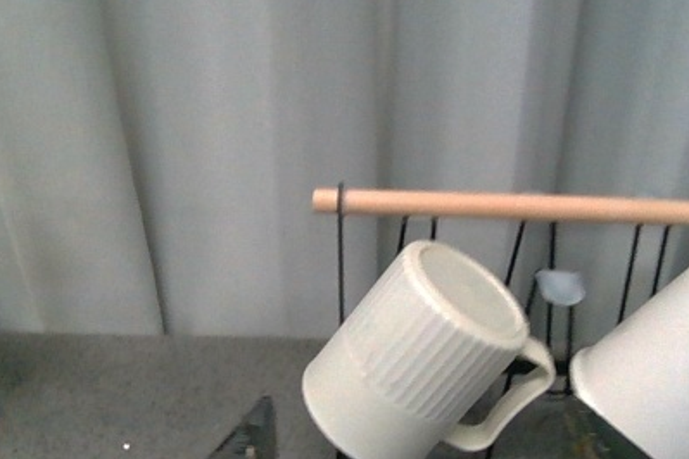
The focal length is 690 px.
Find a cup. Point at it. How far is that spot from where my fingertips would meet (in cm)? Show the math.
Where the fingertips would meet: pixel (404, 414), depth ≈ 10.0 cm
Cup: pixel (439, 328), depth ≈ 30.7 cm
Forward = object depth - fingertip depth = 30.7 - 10.0 = 20.7 cm
Right of the fingertips ≈ 3.2 cm
Down from the fingertips ≈ 0.8 cm
Straight-line distance = √(forward² + right² + down²) = √(20.7² + 3.2² + 0.8²) = 21.0 cm
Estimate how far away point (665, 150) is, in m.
0.461
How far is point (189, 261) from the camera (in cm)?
52.0
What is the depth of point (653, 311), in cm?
33.2
